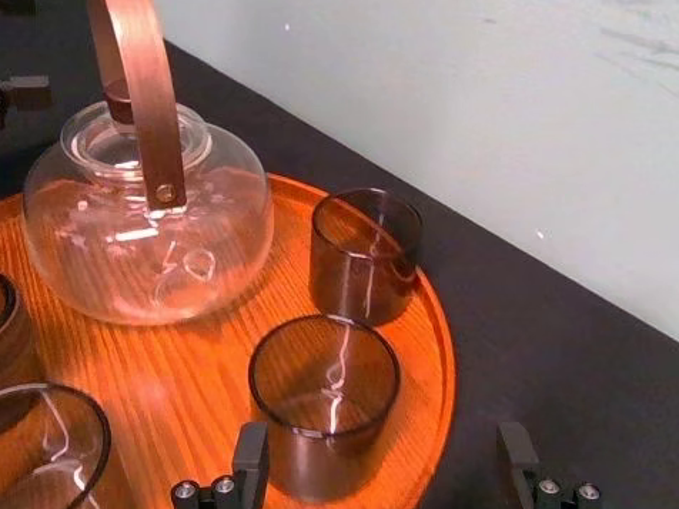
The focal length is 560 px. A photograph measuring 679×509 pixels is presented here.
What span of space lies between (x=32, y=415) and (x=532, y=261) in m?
0.326

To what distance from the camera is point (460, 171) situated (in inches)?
17.55

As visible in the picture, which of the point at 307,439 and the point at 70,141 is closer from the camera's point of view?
the point at 307,439

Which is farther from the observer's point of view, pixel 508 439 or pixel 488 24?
pixel 488 24

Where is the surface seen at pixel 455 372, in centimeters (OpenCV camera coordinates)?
(6.8, 6.9, 32.4)

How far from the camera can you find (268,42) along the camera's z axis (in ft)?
1.828

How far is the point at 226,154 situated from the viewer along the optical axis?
334 millimetres

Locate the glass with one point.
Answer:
(327, 399)

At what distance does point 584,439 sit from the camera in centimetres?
29.3

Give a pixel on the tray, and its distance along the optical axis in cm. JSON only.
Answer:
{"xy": [189, 378], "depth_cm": 30.6}

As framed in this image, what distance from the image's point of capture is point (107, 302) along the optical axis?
305 millimetres

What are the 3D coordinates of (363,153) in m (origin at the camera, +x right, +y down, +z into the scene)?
(0.022, -0.093, 0.520)

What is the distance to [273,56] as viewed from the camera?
56.3 cm

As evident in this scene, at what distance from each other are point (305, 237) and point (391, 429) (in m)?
0.165

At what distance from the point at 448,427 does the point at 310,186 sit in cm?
25.2

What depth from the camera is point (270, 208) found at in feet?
1.150

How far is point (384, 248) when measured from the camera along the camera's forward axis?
0.361 m

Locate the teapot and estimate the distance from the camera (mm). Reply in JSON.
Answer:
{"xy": [144, 207], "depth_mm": 290}

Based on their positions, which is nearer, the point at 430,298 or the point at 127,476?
the point at 127,476

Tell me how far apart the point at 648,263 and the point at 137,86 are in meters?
0.320
